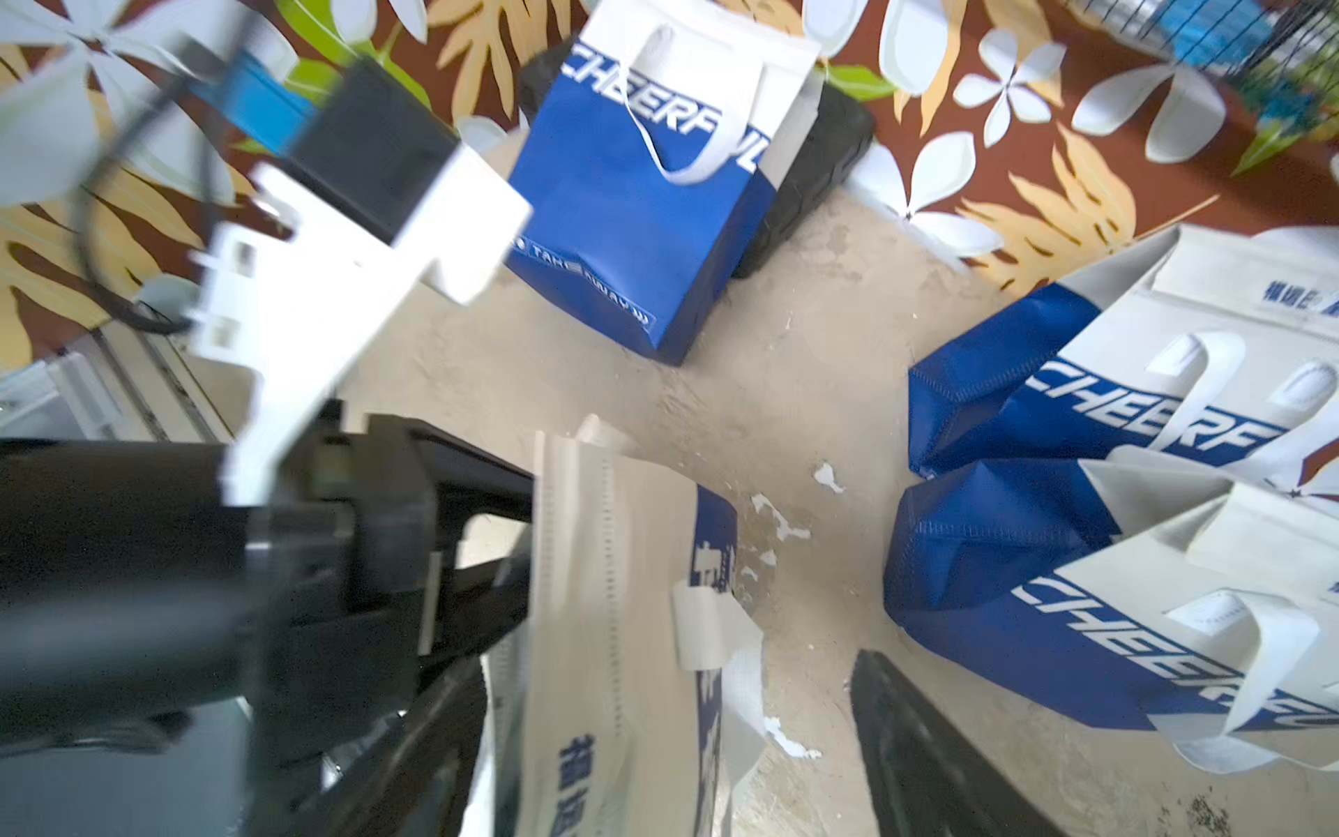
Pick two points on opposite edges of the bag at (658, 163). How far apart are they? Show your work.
Physical size ≈ 21.6 cm
Endpoints: (543, 102), (761, 217)
Apparent size = √((761 - 543)² + (217 - 102)²) = 246 px
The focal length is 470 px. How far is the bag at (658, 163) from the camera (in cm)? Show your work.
Distance = focal length × physical size / apparent size = 470 × 21.6 / 246 = 41.3 cm
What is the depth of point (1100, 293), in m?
0.32
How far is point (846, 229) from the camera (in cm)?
59.5
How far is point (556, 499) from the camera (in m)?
0.11
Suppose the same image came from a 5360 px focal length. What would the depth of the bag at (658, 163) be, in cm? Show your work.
Distance = focal length × physical size / apparent size = 5360 × 21.6 / 246 = 470.6 cm
